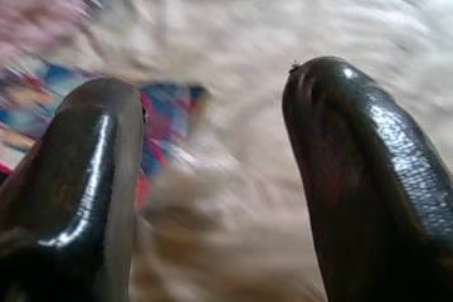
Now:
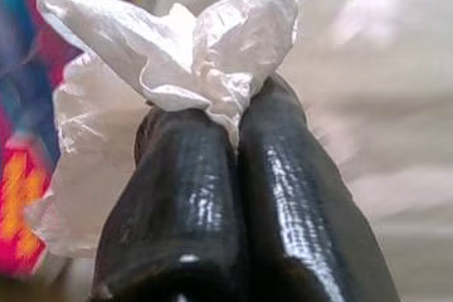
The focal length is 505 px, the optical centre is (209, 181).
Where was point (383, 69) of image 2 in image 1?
hidden
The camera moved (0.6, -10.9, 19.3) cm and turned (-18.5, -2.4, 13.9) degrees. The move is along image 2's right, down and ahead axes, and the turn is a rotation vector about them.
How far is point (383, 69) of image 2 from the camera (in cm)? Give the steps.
Match in image 1: hidden, so can't triangulate
Depth by eye: about 17.3 cm
